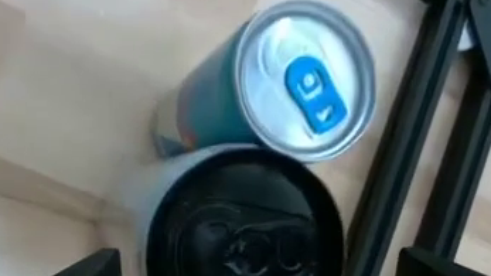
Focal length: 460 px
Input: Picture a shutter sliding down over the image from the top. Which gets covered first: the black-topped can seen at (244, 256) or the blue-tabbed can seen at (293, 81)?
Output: the blue-tabbed can
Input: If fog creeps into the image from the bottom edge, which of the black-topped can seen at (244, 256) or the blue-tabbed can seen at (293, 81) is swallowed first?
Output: the black-topped can
